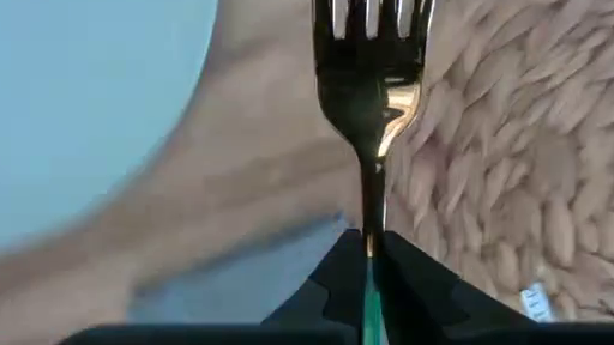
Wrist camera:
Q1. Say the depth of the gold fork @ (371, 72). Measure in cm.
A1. Measured from the camera, the gold fork @ (371, 72) is 9.1 centimeters away.

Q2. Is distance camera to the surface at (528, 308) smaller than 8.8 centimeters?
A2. no

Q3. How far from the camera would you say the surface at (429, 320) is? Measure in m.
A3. The range from the camera to the surface at (429, 320) is 0.060 meters.

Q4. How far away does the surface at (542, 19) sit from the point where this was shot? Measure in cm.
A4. The depth of the surface at (542, 19) is 18.7 centimeters.

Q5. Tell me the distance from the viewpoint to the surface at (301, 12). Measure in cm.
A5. From the lens, the surface at (301, 12) is about 19.7 centimeters away.

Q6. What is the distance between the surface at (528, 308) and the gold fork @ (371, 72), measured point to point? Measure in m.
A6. The surface at (528, 308) and the gold fork @ (371, 72) sit about 0.182 meters from each other.

